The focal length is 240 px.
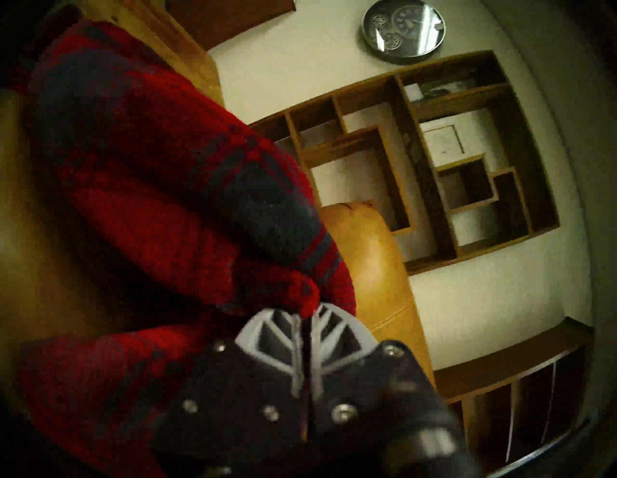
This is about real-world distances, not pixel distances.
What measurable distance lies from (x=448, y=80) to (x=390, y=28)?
0.585 m

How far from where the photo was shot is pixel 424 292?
4.701 feet

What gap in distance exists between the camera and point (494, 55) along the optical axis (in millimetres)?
1061

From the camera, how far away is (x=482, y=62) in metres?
1.152

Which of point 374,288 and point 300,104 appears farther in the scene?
point 300,104

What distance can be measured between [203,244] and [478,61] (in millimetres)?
1838

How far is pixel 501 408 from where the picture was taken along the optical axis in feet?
3.843

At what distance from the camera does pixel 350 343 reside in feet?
0.290

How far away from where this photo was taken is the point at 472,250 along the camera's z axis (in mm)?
1196

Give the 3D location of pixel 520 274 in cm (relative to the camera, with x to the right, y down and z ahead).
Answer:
(137.4, 23.9, 129.9)

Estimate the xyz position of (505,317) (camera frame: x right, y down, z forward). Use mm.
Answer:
(1287, 516, 1319)

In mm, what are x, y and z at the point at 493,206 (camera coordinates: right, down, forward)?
(1166, -192, 1329)

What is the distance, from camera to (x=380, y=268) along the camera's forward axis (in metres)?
0.522

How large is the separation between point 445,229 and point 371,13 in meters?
1.601

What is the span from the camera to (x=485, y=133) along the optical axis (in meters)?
1.338

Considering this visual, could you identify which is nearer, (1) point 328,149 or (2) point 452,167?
(2) point 452,167

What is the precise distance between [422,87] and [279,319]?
158.2 centimetres

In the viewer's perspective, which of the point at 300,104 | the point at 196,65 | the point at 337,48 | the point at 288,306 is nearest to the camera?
the point at 288,306

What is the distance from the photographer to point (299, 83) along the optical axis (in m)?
1.612

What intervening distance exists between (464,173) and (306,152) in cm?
96.0

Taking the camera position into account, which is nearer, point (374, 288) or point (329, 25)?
point (374, 288)

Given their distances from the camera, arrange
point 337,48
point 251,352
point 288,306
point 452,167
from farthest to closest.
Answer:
point 337,48, point 452,167, point 288,306, point 251,352

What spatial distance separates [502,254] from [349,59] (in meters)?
1.673
